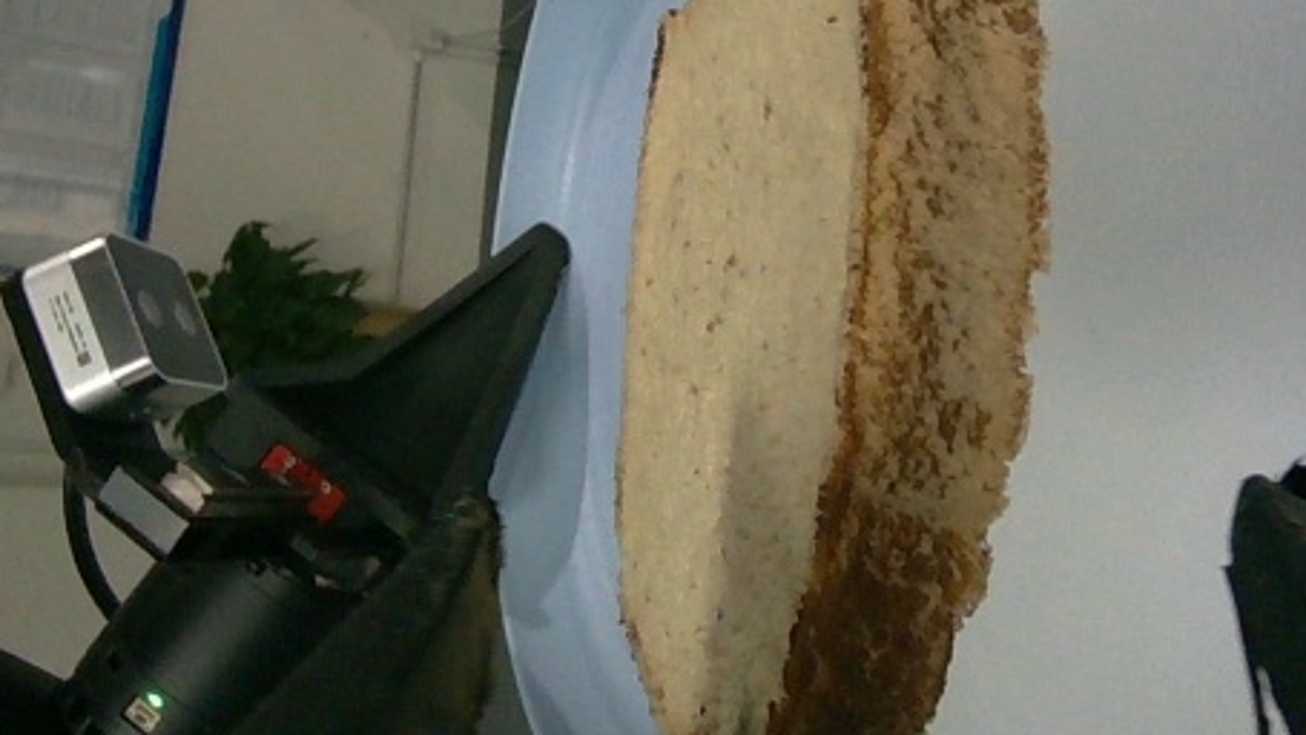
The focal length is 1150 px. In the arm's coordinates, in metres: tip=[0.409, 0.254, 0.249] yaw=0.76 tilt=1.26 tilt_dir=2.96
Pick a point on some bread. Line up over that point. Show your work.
Bread: pixel (842, 196)
Spot straight below the gripper: (811, 511)
Offset right in the picture: about 0.009 m
Offset up in the picture: about 0.026 m
Picture right, in the arm's axes = (cos(yaw), sin(yaw)) = (cos(0.76), sin(0.76)) = (0.725, 0.689)
Picture up, in the arm's axes = (-sin(yaw), cos(yaw)) = (-0.689, 0.725)
Move = offset right * picture right + offset up * picture up = 0.009 * (0.725, 0.689) + 0.026 * (-0.689, 0.725) = (-0.011, 0.025) m
New position = tip + move = (0.409, 0.254) + (-0.011, 0.025) = (0.398, 0.279) m
Distance to move = sqrt((-0.011)^2 + 0.025^2) = 0.027 m
Lined up to begin with (within 0.02 m)? 0.027 >= 0.02, so no
